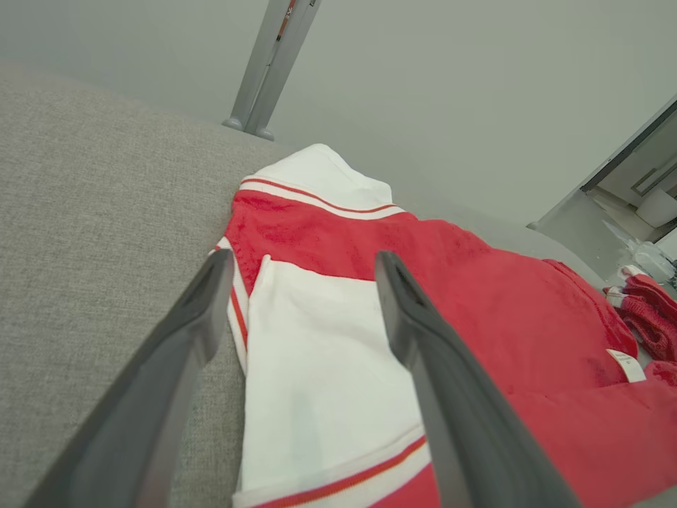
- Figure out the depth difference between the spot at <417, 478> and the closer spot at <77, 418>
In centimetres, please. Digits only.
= 4.4
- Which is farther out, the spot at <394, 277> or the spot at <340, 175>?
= spot at <340, 175>
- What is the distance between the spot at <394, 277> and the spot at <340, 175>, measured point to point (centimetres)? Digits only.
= 24.4
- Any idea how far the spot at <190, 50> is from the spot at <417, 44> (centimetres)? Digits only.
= 40.9
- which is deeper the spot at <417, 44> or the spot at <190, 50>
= spot at <417, 44>
